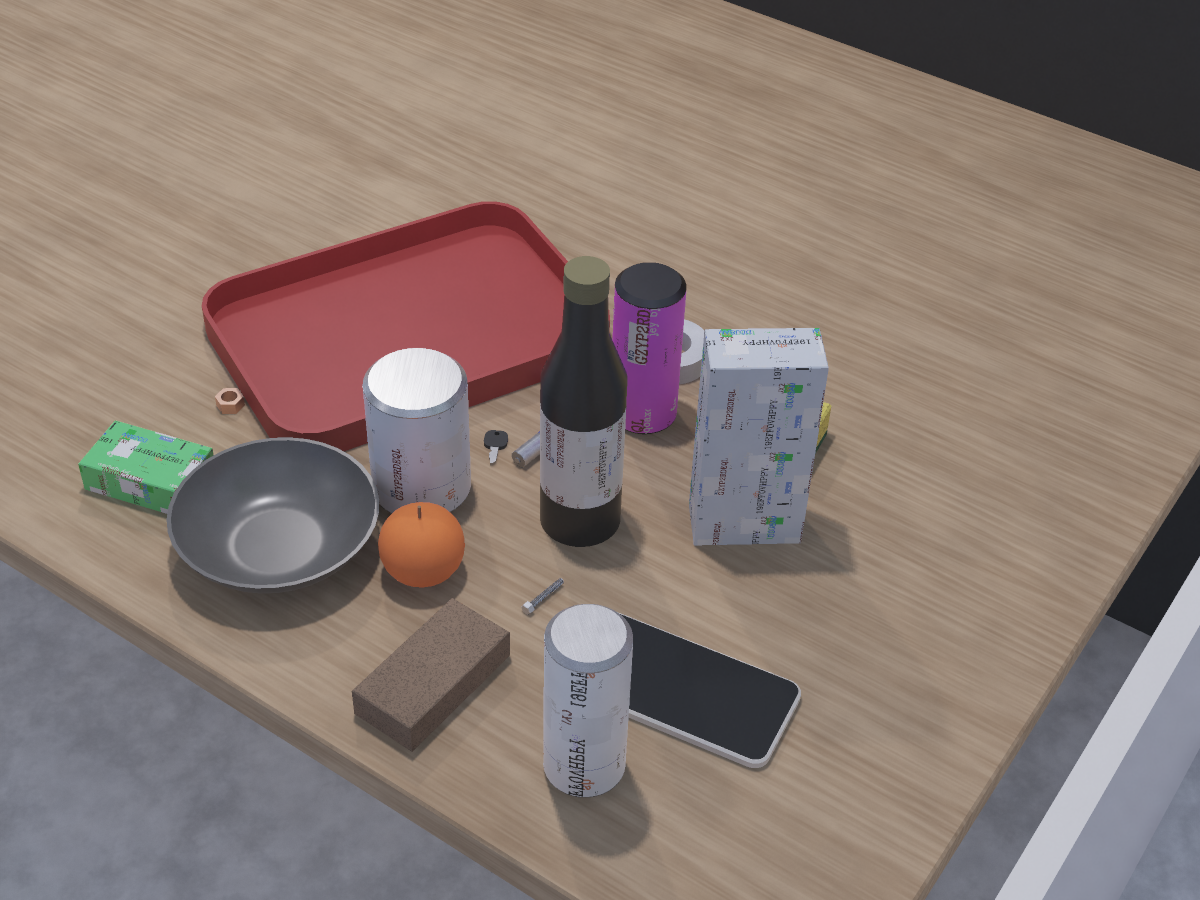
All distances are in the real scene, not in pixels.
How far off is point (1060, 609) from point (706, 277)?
44.1 centimetres

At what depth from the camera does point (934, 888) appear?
174.2 cm

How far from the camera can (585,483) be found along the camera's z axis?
1.202m

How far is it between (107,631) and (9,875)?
322mm

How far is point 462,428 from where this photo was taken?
122.3cm

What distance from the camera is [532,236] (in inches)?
58.63

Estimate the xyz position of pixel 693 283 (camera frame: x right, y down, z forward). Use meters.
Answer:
(0.081, -0.144, 1.474)

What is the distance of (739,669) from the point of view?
1.158 meters

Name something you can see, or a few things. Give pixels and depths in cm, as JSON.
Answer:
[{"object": "tray", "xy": [384, 304], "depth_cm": 143.8}, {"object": "can", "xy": [418, 429], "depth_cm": 119.4}]

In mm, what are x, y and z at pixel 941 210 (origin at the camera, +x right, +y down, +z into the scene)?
(312, -219, 1562)

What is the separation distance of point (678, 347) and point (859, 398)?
0.176 m

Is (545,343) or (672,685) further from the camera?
(545,343)

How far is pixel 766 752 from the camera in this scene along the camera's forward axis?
1109 mm

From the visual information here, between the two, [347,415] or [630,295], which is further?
[347,415]

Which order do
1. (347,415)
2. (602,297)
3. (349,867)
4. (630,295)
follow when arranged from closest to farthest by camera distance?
(602,297), (630,295), (347,415), (349,867)

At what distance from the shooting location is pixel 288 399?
134.9 centimetres

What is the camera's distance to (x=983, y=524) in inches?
50.19
